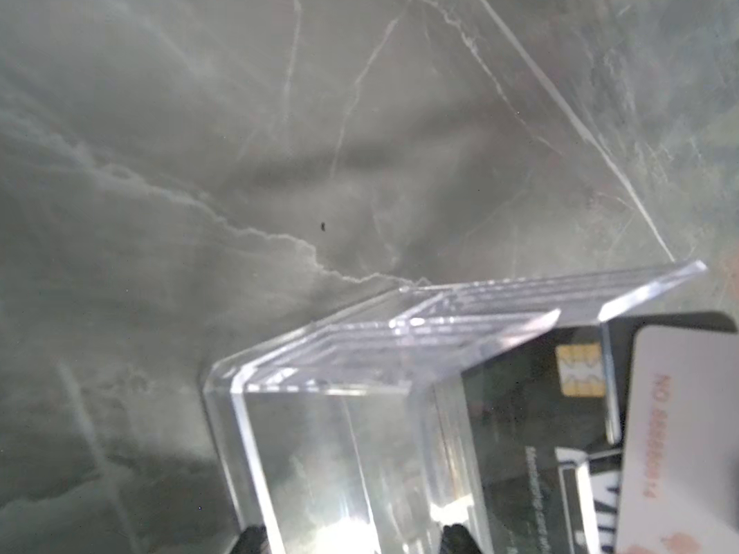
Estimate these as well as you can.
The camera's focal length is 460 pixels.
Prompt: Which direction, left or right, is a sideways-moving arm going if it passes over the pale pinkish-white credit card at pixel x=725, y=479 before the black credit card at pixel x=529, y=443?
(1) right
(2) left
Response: 2

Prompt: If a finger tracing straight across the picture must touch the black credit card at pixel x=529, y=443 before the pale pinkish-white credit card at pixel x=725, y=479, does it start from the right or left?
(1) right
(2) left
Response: 2

